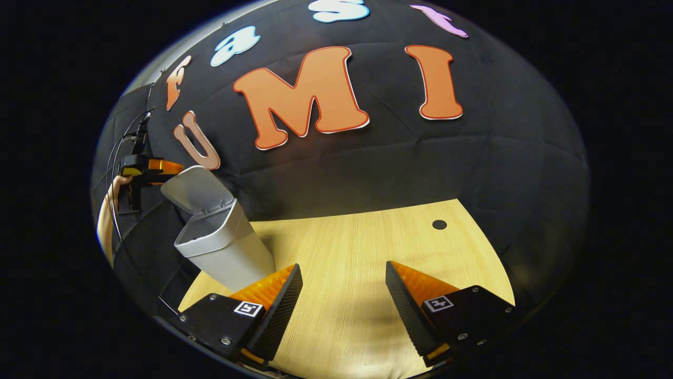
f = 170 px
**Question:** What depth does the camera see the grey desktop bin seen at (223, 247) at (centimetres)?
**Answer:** It's about 31 centimetres away.

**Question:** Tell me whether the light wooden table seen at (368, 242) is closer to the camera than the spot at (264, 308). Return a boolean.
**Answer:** False

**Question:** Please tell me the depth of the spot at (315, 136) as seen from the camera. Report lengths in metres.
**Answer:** I'd say 0.46 metres.

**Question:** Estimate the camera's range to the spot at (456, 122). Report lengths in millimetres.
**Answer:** About 391 millimetres from the camera.

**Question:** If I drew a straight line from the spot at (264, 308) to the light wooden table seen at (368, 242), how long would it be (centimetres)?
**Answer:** ~49 centimetres

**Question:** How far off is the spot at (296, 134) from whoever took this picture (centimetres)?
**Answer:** The spot at (296, 134) sits about 46 centimetres away.

